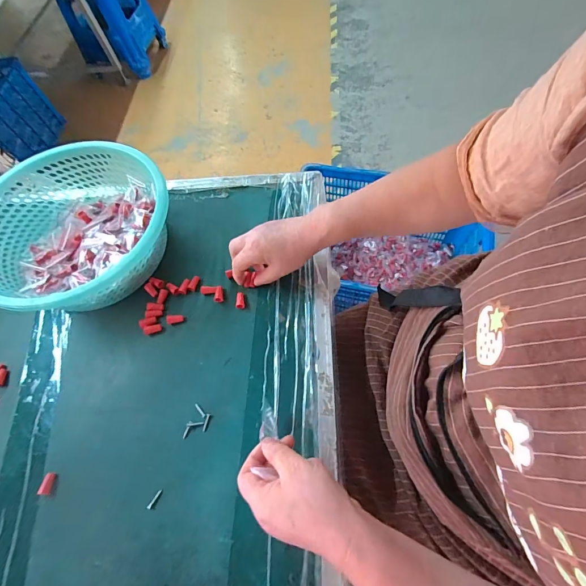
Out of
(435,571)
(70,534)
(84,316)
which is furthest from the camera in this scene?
(84,316)

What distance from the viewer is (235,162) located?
1687mm

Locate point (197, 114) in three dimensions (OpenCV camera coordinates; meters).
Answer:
(-0.507, -0.952, 1.770)

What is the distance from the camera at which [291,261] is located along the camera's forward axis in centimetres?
43.8

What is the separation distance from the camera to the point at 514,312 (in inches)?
8.00

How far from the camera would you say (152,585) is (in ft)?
1.27

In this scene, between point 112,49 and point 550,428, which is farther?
point 112,49

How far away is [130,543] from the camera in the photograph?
15.97 inches

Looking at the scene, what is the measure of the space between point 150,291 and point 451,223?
424 mm

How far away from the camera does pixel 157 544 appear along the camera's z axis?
400 millimetres

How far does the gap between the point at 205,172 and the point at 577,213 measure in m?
1.78

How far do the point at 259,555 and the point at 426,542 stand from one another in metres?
0.20

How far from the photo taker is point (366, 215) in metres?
0.40

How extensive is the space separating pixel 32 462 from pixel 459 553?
51.4 cm

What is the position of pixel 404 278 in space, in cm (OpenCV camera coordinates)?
(39.5, -5.7, 121.6)

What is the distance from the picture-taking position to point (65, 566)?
40.5 centimetres

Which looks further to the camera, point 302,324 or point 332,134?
point 332,134

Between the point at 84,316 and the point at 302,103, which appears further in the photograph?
the point at 302,103

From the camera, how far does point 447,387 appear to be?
309mm

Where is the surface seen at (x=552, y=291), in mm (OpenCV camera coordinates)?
(141, -2, 187)

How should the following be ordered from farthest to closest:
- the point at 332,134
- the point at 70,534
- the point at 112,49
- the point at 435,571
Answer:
the point at 112,49
the point at 332,134
the point at 70,534
the point at 435,571

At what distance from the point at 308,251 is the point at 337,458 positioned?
24.6cm

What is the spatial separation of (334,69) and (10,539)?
7.290 feet
